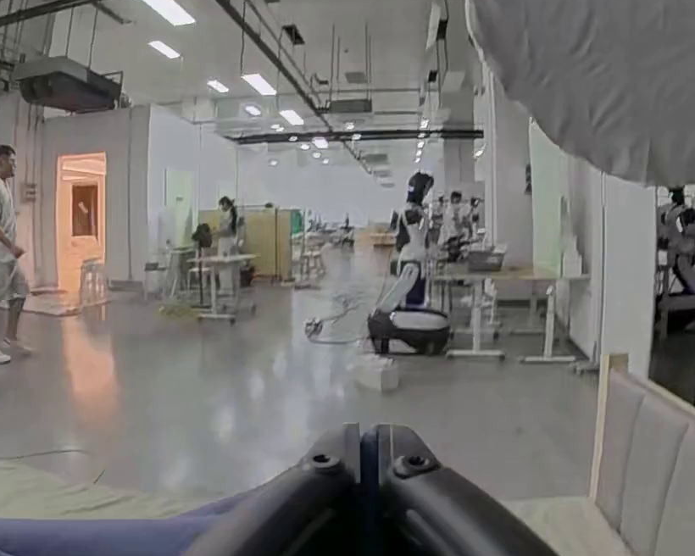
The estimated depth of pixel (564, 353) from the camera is 3.76 metres.
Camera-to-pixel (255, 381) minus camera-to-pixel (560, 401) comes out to 0.69 metres.
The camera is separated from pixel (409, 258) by 4.20 metres.
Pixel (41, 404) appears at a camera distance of 2.81 metres.
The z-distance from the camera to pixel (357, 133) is 7.64 metres.
